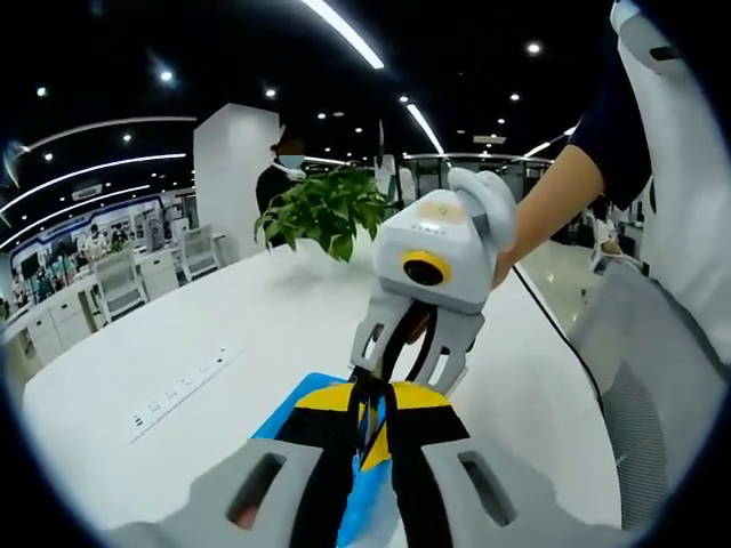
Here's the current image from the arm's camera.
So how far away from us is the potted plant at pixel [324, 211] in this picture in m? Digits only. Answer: 0.61
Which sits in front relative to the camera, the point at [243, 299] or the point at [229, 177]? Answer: point at [243, 299]
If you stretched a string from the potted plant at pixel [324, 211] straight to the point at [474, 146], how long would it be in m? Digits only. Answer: 5.93
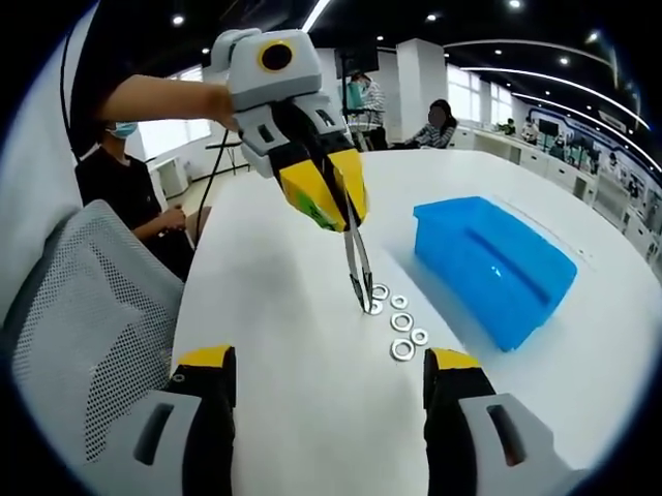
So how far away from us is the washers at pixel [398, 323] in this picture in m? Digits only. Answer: 0.16
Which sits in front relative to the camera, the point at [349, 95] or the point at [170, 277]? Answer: point at [170, 277]
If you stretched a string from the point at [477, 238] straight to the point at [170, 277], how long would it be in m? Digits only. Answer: 0.39
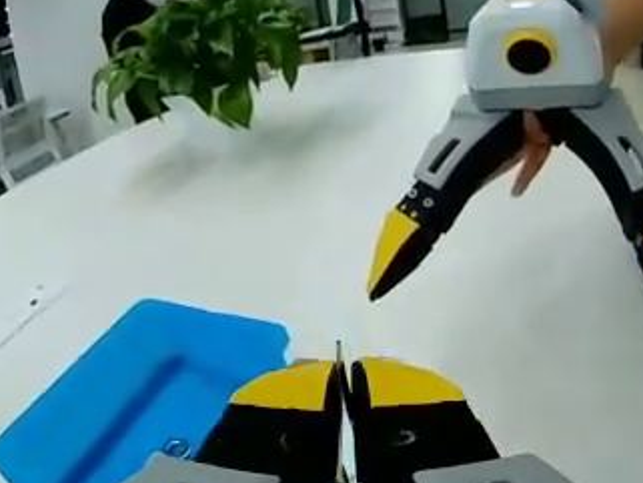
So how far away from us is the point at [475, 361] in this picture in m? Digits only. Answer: 0.25
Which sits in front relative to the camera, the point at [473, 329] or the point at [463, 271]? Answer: point at [473, 329]
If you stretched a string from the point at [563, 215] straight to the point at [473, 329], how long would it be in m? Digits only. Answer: 0.18
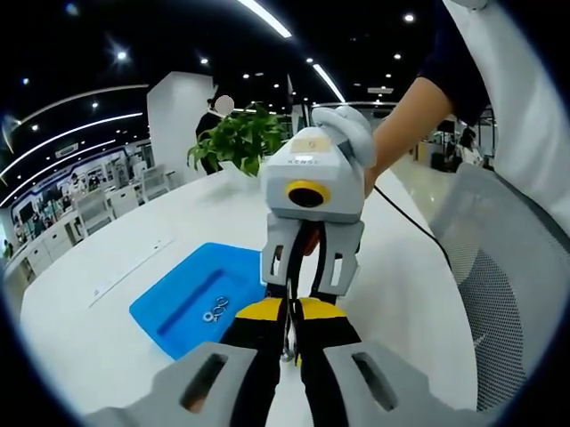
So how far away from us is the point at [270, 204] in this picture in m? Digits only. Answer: 0.14
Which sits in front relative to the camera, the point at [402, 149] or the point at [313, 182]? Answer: point at [313, 182]
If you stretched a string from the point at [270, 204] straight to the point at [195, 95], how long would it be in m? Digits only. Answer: 3.74
